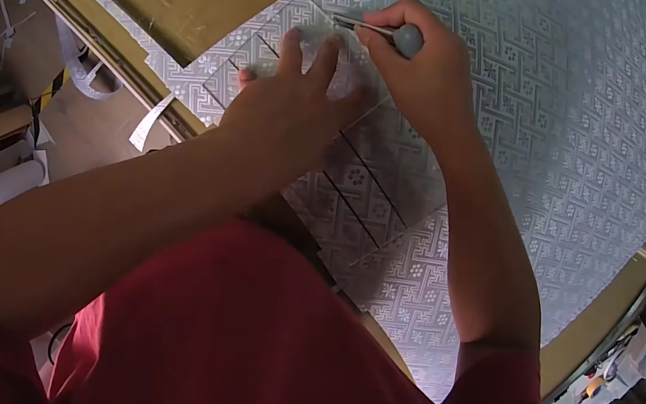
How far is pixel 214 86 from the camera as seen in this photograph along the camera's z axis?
0.336 m

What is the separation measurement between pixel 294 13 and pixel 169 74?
141 millimetres

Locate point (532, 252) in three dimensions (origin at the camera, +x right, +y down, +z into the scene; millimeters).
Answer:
(301, 58, 444)

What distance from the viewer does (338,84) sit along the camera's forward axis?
1.161 ft

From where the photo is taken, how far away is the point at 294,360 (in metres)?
0.214

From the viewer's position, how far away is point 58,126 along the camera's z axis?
110.9 centimetres

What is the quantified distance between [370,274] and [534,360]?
21.6 cm

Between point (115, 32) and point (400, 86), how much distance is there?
0.289m

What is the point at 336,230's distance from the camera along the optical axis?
15.60 inches

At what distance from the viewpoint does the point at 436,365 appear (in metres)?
0.477

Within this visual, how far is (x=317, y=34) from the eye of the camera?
33.6cm

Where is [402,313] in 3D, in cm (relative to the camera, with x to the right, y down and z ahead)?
(10.6, 13.6, 44.1)

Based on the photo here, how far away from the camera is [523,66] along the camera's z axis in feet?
1.224

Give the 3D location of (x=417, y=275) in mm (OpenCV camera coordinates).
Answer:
(118, 86, 426)

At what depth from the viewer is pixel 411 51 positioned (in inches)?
10.31
